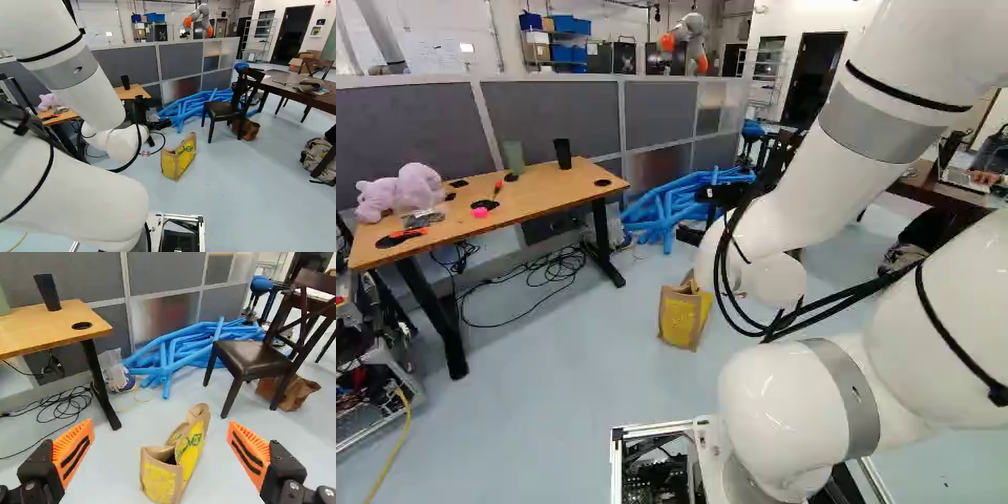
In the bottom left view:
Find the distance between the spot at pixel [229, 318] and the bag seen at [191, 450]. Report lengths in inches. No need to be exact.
82 in

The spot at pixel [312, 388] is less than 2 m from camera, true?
Yes

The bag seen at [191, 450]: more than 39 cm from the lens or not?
Yes

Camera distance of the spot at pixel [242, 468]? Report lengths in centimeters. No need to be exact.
99 cm

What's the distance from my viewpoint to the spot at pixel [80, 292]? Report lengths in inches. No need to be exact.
47 in

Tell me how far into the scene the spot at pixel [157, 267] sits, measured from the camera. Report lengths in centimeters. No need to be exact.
145 cm

